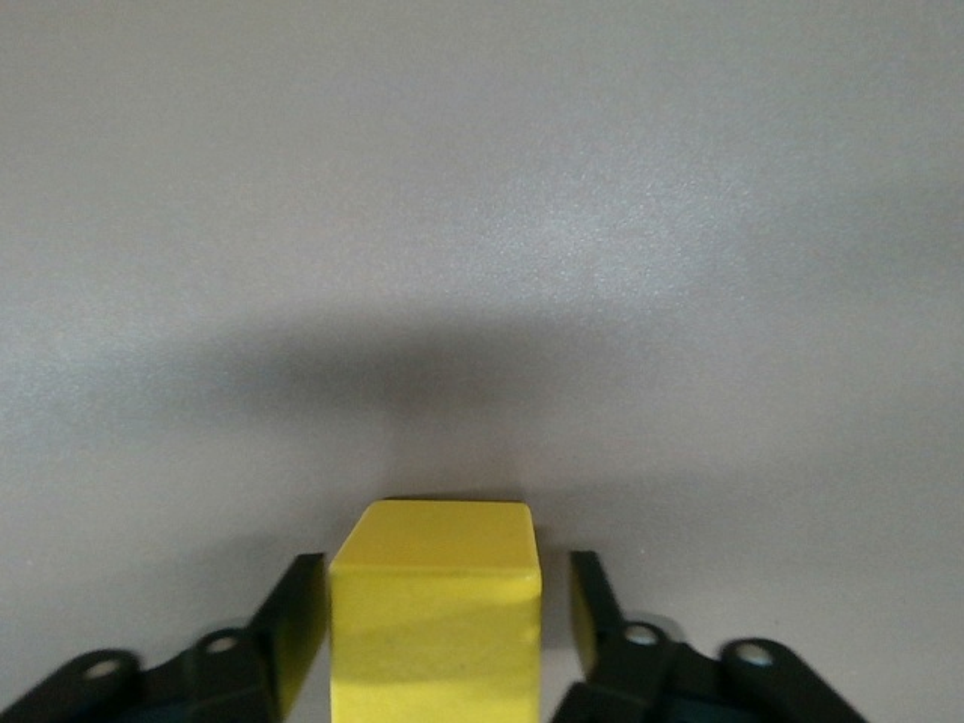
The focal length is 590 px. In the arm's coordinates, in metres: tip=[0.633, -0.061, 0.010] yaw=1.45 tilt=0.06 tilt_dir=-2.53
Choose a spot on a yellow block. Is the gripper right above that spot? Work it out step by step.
Yellow block: at (434, 604)
Spot straight below the gripper: (447, 576)
Error right in the picture: about 0.001 m
Error up in the picture: about 0.008 m (as if seen from straight overhead; perspective puts the point's pixel below the landing spot)
Picture right, in the arm's axes = (cos(yaw), sin(yaw)) = (cos(1.45), sin(1.45)) = (0.121, 0.993)
Picture up, in the arm's axes = (-sin(yaw), cos(yaw)) = (-0.993, 0.121)
Move = error right * picture right + error up * picture up = 0.001 * (0.121, 0.993) + 0.008 * (-0.993, 0.121) = (-0.008, 0.002) m
Target = tip + move = (0.633, -0.061) + (-0.008, 0.002) = (0.625, -0.059) m
Distance to move = sqrt((-0.008)^2 + 0.002^2) = 0.008 m
Lined up (within 0.02 m)? 0.008 < 0.02, so yes
